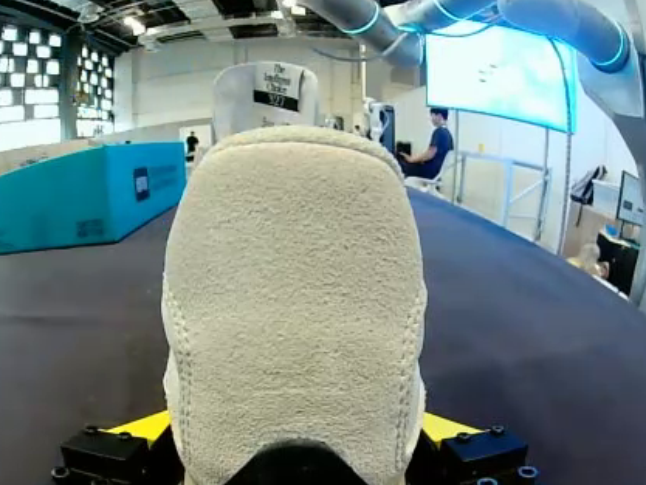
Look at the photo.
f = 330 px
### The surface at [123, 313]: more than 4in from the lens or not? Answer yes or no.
Yes

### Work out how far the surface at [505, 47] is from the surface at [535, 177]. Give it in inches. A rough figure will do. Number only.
70

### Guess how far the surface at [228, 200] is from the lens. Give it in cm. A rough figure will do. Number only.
7

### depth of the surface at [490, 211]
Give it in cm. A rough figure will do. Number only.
369

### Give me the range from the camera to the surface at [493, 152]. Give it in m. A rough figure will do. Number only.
3.29

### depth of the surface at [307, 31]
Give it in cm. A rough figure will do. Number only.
574

